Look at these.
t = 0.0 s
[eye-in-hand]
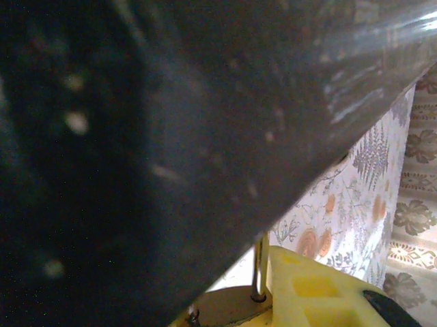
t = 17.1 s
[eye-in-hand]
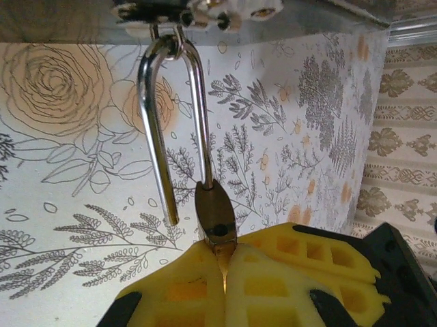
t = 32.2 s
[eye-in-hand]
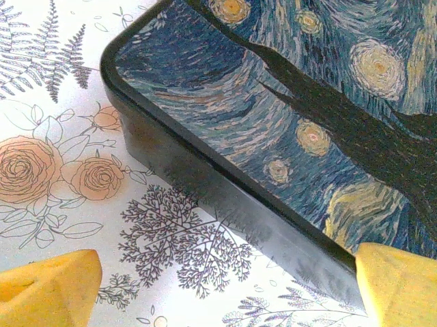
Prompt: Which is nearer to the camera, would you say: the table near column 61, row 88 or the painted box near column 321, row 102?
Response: the painted box

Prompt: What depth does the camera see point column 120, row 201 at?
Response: roughly 0.158 m

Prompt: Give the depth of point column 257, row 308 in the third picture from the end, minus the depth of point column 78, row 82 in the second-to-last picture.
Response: -0.024 m

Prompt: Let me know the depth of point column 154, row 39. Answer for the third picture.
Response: roughly 0.097 m

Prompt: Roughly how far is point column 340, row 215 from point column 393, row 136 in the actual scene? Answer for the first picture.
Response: roughly 0.223 m

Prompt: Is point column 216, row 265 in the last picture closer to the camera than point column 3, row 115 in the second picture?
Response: no

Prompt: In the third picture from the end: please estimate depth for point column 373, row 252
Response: roughly 0.401 m

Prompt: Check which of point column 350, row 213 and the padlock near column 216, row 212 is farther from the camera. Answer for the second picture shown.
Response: point column 350, row 213

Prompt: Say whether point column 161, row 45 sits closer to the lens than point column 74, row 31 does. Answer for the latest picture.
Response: yes

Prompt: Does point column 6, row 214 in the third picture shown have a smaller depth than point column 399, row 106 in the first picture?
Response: yes

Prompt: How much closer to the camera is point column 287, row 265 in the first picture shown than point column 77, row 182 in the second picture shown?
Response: 0.030 m

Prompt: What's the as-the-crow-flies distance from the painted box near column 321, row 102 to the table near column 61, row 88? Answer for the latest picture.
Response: roughly 0.155 m

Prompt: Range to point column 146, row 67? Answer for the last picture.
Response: roughly 0.093 m

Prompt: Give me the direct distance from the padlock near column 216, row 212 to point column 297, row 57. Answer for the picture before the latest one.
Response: roughly 0.203 m

